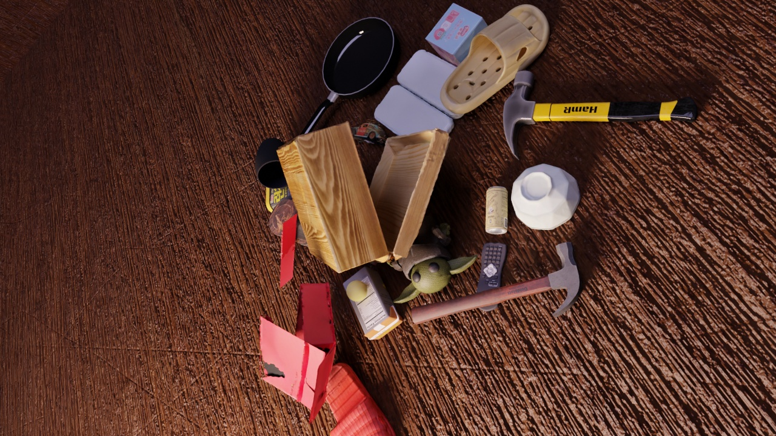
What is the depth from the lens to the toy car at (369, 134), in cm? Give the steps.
Edge pixels: (351, 129), (386, 134)
Real size parallel to the image plane ≈ 7.8 cm
Size in the image = √((386 − 351)² + (134 − 129)²) = 35 px
Focal length ≈ 560 px
Depth = focal length × real size / size in the image = 560 × 7.8 / 35 = 124.8 cm
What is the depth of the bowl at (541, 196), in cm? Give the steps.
Edge pixels: (511, 196), (580, 196)
Real size parallel to the image plane ≈ 11.8 cm
Size in the image = 580 − 511 = 69 px
Depth = focal length × real size / size in the image = 560 × 11.8 / 69 = 95.8 cm
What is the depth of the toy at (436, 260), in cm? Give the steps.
Edge pixels: (393, 301), (476, 256)
Real size parallel to the image plane ≈ 17.6 cm
Size in the image = √((476 − 393)² + (301 − 256)²) = 94 px
Depth = focal length × real size / size in the image = 560 × 17.6 / 94 = 104.9 cm
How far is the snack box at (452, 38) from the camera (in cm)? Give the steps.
Edge pixels: (475, 13), (442, 57)
Real size parallel to the image plane ≈ 11.5 cm
Size in the image = √((475 − 442)² + (57 − 13)²) = 55 px
Depth = focal length × real size / size in the image = 560 × 11.5 / 55 = 117.1 cm
